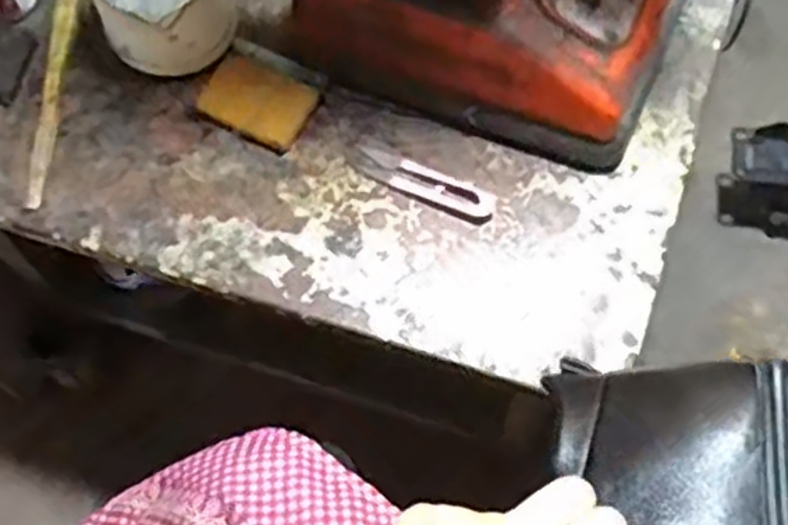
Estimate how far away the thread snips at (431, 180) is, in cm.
54.9
